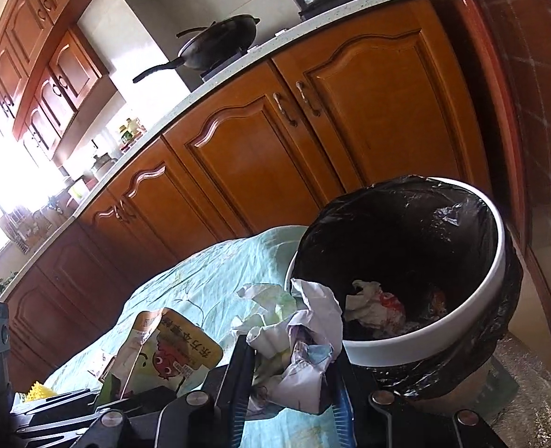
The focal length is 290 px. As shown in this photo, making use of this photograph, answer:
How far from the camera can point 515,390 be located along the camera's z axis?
235 millimetres

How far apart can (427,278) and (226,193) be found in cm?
78.6

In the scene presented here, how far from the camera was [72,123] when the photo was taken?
1.365 meters

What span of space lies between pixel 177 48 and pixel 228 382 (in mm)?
1397

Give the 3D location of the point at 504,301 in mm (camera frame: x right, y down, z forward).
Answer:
(146, 43, 137)

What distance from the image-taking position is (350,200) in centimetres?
31.0

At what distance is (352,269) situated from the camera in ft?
1.047

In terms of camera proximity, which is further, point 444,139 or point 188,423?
point 444,139

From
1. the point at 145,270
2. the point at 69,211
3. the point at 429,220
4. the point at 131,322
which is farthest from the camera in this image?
the point at 69,211

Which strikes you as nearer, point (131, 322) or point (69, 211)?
point (131, 322)

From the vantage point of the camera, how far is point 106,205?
1220 mm

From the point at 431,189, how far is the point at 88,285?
1648 millimetres

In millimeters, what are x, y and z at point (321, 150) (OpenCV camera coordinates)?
(129, -214, 811)

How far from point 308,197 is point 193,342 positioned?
0.782 meters

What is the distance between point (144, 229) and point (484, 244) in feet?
4.252

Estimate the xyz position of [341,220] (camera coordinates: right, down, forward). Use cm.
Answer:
(7.2, -0.5, 31.0)

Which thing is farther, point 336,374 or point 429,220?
point 429,220

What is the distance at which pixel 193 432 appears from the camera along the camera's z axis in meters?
0.058

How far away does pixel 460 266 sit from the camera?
0.268m

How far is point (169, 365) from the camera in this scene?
0.153 meters

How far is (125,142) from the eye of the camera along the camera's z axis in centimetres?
154.3

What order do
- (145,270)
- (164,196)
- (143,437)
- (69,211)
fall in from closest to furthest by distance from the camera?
(143,437)
(164,196)
(145,270)
(69,211)

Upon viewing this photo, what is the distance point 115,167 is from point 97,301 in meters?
0.793
